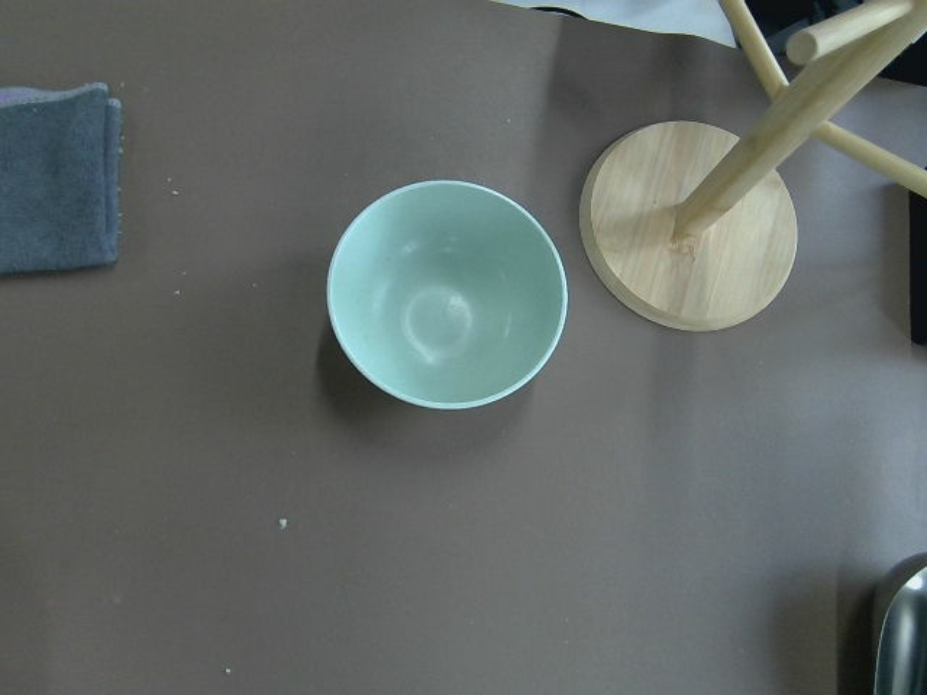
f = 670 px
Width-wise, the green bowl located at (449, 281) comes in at 13.3 centimetres.
